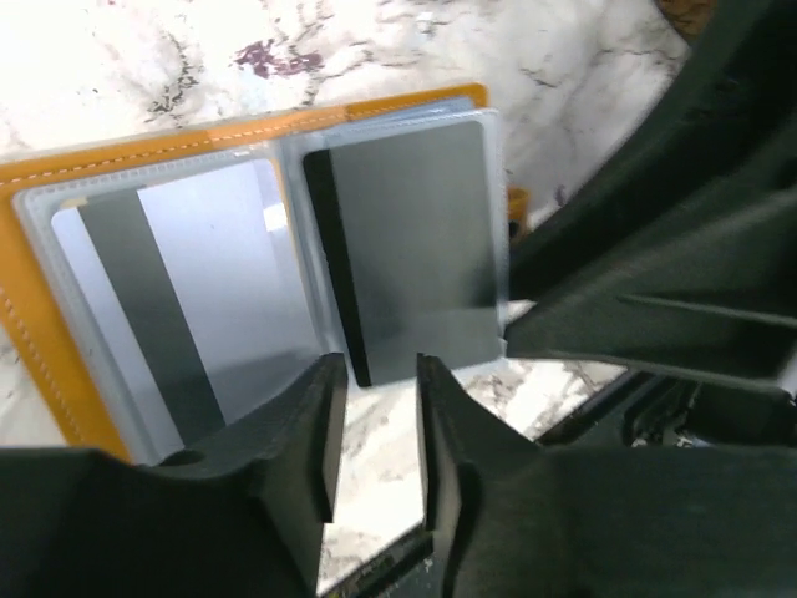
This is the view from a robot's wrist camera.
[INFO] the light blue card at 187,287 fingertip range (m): 0.06
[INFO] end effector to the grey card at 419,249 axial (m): 0.03
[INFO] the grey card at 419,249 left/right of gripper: right
